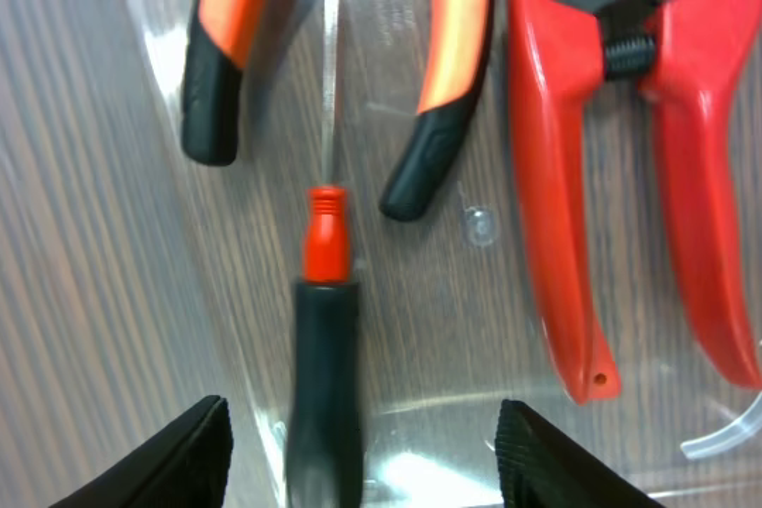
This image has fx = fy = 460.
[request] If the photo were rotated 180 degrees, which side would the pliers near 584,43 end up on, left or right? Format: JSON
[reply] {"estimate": "left"}
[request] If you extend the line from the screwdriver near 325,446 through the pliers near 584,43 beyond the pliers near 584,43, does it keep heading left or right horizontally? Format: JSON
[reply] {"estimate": "right"}
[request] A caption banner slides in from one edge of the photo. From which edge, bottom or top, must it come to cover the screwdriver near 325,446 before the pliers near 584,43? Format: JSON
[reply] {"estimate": "bottom"}
